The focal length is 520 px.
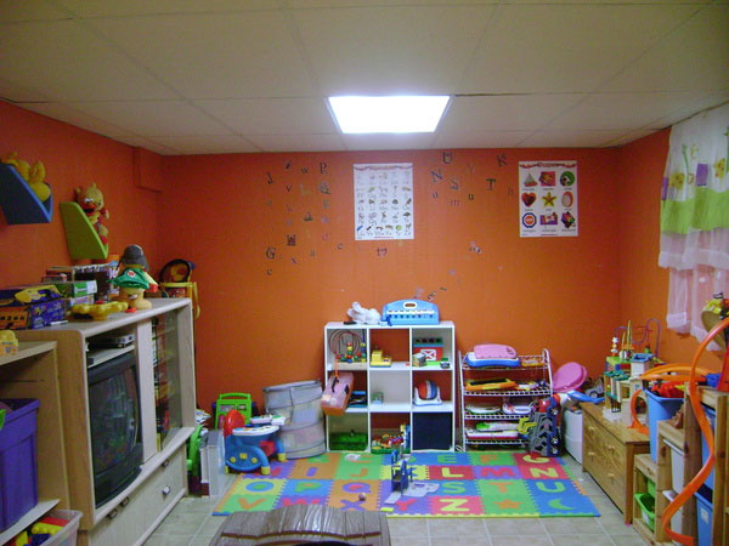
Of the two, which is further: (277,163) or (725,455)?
(277,163)

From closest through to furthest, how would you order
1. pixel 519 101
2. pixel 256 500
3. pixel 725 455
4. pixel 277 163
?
pixel 725 455, pixel 519 101, pixel 256 500, pixel 277 163

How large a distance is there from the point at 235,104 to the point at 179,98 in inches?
10.9

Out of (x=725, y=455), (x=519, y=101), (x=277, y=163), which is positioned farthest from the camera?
(x=277, y=163)

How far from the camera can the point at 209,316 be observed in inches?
169

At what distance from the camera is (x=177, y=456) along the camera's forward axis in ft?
11.1

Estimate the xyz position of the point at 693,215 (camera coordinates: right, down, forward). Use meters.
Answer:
(1.94, -0.34, 3.05)

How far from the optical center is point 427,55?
6.77 feet

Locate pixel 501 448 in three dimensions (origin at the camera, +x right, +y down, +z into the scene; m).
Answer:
(1.07, 1.38, 4.07)

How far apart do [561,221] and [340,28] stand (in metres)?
2.94

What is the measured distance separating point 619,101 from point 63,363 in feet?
9.89

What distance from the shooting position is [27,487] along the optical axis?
6.92 ft

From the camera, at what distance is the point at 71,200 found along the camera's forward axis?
10.0 feet

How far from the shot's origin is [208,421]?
170 inches

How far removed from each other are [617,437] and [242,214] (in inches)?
123

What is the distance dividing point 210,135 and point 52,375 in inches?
73.6

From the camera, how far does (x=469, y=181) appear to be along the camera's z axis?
4172 millimetres

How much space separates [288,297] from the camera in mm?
4266

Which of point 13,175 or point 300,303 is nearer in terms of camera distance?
point 13,175

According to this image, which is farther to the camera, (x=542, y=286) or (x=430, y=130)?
(x=542, y=286)

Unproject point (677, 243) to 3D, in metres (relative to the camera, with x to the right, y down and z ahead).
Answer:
(1.99, -0.19, 3.29)

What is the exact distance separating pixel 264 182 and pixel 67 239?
1.60m

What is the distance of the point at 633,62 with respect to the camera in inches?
85.1
